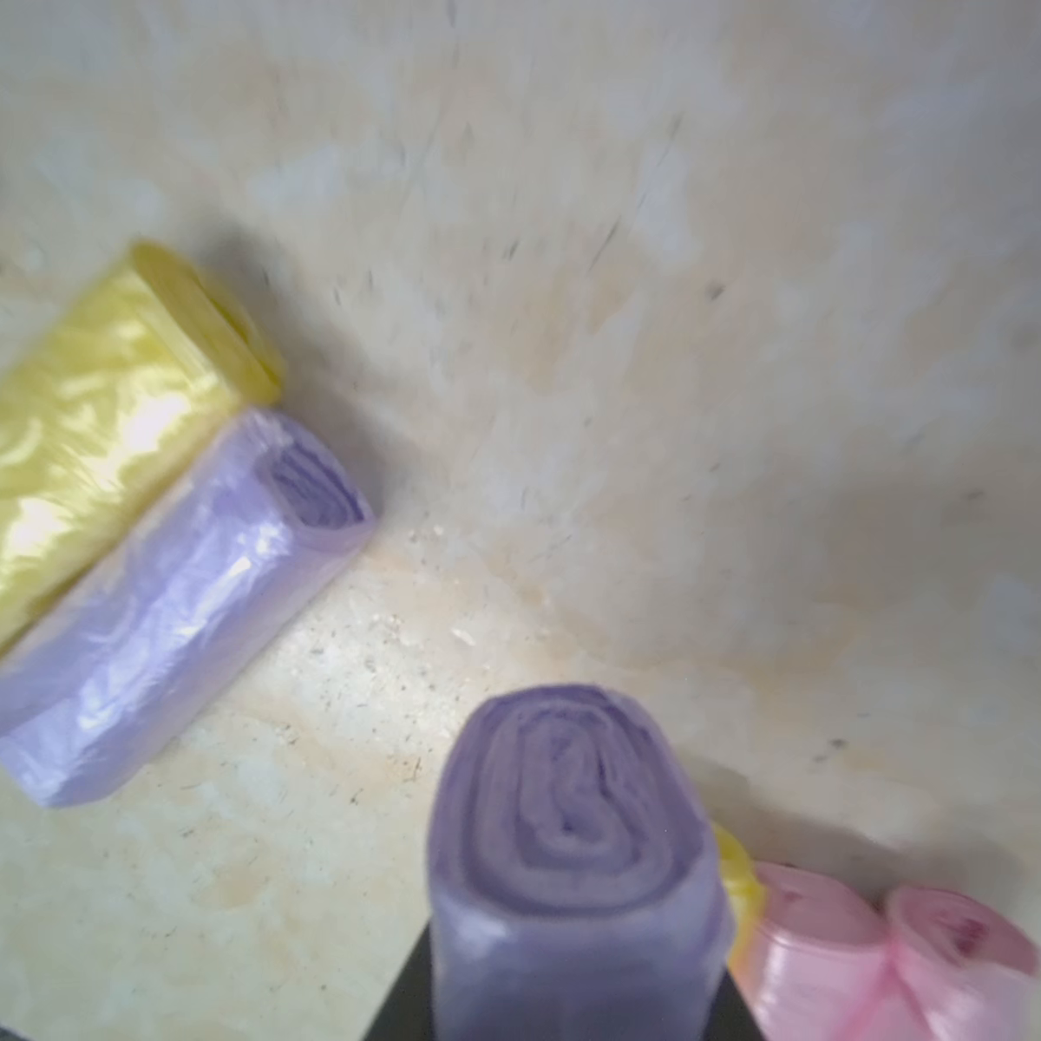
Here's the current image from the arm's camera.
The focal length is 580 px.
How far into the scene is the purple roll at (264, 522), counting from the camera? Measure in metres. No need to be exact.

0.12 m

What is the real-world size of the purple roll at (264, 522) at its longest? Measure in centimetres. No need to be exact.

10 cm

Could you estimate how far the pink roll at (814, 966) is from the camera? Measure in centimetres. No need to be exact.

14 cm

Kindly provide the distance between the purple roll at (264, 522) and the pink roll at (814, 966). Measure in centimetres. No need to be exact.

16 cm

